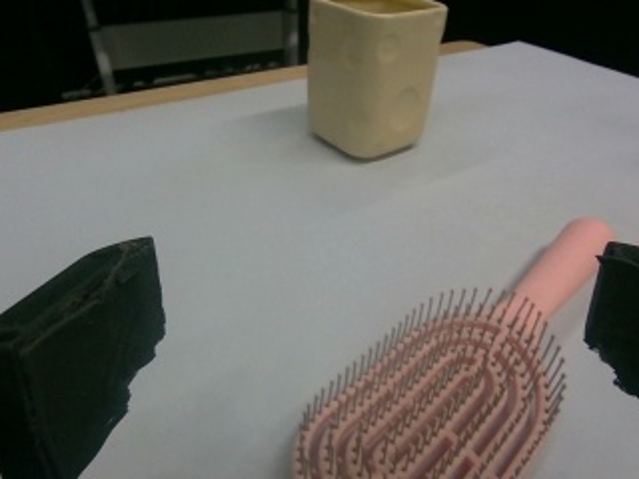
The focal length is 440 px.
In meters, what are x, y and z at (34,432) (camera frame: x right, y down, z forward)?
(-0.038, 0.026, 0.058)

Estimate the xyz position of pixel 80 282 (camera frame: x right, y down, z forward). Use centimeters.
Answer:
(-3.8, 0.7, 7.1)

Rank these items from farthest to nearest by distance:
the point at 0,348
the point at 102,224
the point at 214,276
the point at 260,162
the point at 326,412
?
the point at 260,162 → the point at 102,224 → the point at 214,276 → the point at 326,412 → the point at 0,348

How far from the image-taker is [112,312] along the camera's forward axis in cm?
7.2

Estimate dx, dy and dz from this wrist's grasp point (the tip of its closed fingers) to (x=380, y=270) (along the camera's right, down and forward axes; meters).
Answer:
(0.022, 0.010, 0.139)

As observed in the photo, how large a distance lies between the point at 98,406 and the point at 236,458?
4.45 inches

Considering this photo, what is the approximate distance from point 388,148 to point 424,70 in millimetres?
64

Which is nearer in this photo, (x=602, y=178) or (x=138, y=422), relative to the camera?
(x=138, y=422)

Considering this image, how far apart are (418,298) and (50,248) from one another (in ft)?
0.699

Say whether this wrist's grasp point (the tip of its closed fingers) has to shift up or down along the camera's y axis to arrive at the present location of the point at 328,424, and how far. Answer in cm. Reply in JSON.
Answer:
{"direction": "down", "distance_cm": 6.3}

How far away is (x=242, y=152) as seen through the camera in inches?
14.00

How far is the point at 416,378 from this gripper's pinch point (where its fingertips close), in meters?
0.085

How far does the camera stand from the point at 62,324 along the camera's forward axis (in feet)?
0.203

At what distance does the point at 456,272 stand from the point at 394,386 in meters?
0.104

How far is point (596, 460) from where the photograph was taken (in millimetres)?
170

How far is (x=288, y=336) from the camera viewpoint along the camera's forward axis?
21.3 centimetres

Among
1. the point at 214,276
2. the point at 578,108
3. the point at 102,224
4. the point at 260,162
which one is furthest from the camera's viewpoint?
the point at 578,108

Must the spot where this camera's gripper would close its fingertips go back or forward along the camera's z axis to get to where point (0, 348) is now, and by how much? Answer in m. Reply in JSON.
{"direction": "back", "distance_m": 0.058}

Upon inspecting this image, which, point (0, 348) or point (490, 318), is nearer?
point (0, 348)

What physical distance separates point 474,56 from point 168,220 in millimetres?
507

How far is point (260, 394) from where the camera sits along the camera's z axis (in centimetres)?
18.9

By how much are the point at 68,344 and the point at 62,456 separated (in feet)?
0.053

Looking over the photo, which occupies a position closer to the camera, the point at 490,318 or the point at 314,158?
the point at 490,318

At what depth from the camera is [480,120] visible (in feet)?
1.395

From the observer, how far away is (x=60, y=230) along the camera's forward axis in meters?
0.269

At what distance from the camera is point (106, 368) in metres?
0.071

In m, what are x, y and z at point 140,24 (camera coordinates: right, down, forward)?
(-0.627, -0.755, 1.537)
